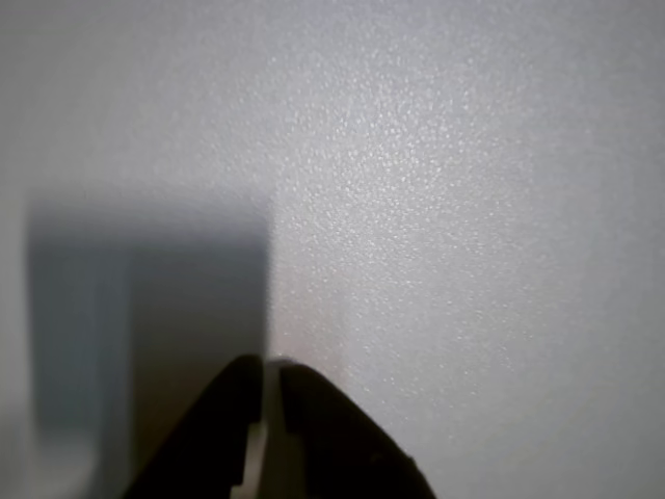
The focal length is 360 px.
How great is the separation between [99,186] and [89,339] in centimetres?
3.3

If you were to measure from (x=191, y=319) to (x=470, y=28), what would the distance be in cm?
8.3

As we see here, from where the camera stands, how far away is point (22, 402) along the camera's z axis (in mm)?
81

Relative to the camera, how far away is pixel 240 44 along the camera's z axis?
7.1 centimetres

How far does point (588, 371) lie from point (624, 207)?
0.037 m

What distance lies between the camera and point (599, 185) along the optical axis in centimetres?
7.6

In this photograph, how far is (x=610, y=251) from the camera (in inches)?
3.03

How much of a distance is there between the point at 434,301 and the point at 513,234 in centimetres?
2.1

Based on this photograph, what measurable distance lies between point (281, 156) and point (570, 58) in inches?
2.51

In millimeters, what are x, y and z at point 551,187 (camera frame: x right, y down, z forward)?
(52, -18, 76)

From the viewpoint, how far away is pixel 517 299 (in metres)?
0.077

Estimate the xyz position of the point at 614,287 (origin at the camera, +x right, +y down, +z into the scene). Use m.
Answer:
(0.067, 0.003, 0.078)

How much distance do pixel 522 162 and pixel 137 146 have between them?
0.259ft

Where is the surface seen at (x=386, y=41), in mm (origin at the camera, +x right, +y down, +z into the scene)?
(16, -46, 72)

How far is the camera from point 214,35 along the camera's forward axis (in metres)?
0.071

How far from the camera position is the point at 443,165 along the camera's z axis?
7.4 cm

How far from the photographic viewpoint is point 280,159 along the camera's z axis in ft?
0.241

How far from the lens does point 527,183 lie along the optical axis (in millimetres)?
75
